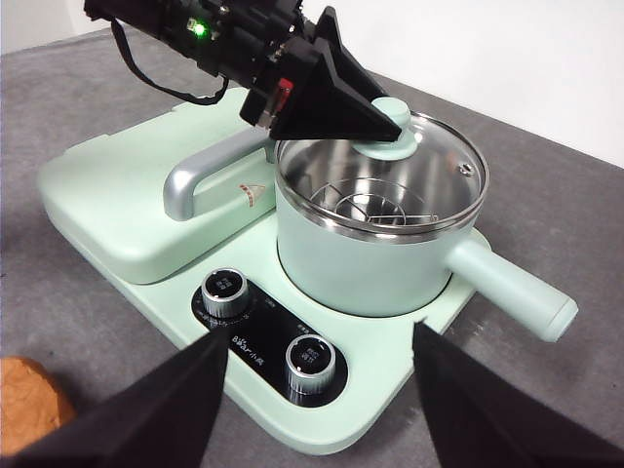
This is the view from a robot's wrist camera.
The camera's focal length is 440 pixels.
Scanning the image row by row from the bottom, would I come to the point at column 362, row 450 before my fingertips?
Yes.
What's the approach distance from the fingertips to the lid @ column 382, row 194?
253 millimetres ahead.
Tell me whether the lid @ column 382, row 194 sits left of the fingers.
No.
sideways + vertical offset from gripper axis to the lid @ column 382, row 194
Shift 53 millimetres right and 32 millimetres down.
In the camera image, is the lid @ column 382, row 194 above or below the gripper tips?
In the camera image, the lid @ column 382, row 194 is above the gripper tips.
